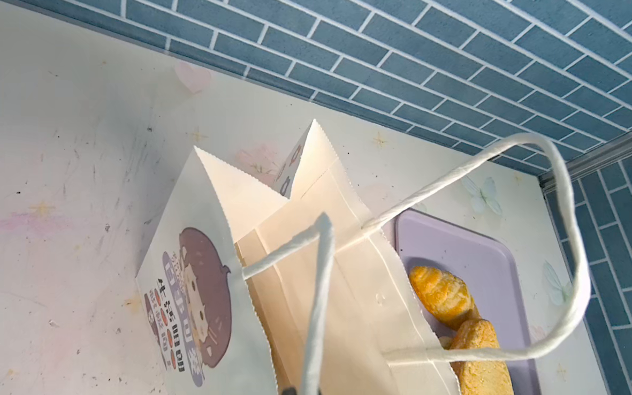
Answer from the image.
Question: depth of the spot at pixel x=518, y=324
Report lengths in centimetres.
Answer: 67.3 cm

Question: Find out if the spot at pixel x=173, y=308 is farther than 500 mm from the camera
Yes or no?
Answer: no

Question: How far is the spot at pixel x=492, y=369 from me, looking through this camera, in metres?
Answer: 0.453 m

